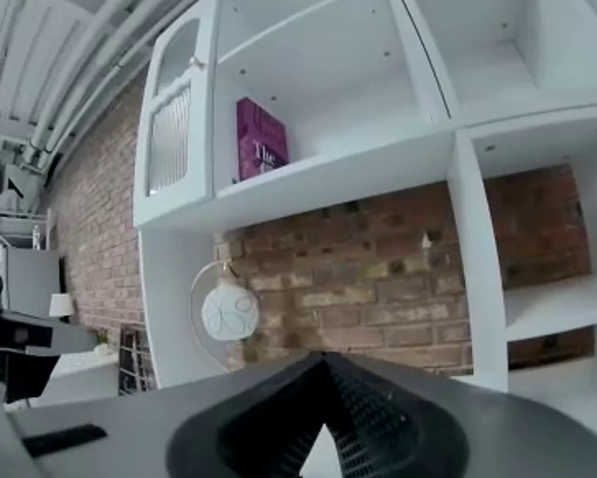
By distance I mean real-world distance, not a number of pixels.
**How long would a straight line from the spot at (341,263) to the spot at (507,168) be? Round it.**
45 centimetres or so.

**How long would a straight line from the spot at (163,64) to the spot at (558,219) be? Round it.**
112 centimetres or so.

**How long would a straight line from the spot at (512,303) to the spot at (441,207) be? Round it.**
29 centimetres or so.

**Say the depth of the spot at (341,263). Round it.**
Close to 66 centimetres.

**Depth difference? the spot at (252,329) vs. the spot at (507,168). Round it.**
It's 21 centimetres deeper.

